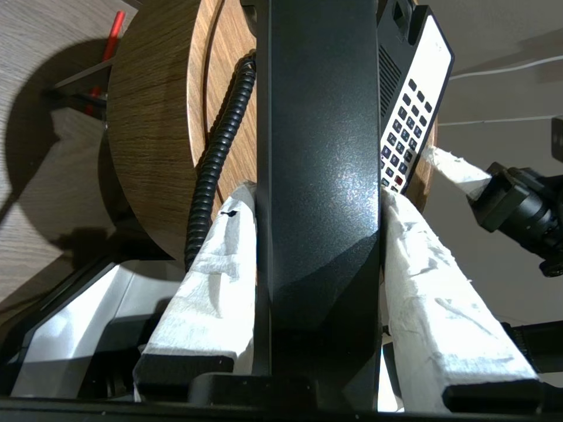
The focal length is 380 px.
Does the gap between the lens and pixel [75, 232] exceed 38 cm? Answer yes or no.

yes

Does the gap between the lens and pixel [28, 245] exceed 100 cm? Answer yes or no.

no

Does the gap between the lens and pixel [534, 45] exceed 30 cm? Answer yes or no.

yes

